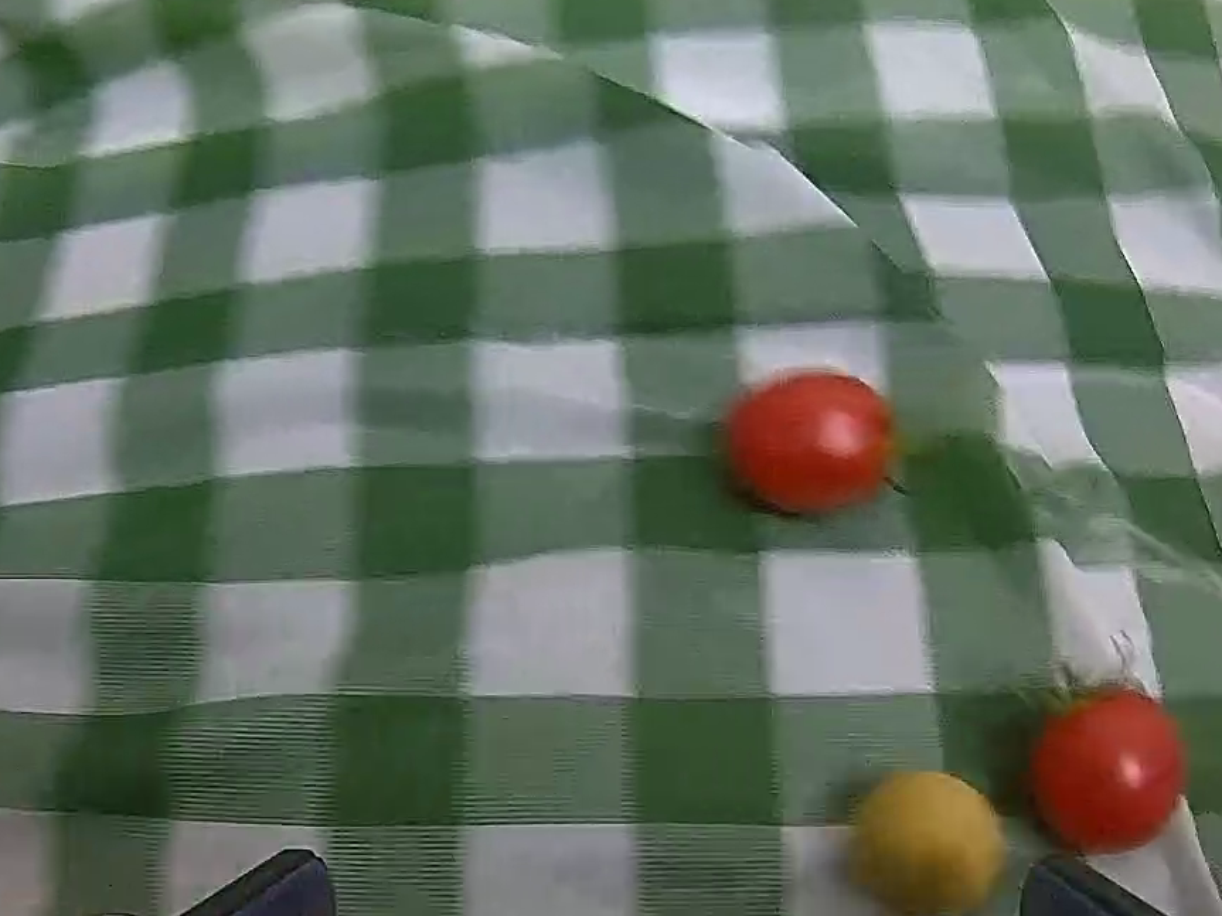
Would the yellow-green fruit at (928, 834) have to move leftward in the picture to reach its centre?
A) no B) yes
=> B)
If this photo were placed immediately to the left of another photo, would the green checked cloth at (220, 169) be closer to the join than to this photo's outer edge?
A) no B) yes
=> A)
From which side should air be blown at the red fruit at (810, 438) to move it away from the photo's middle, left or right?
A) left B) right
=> A)
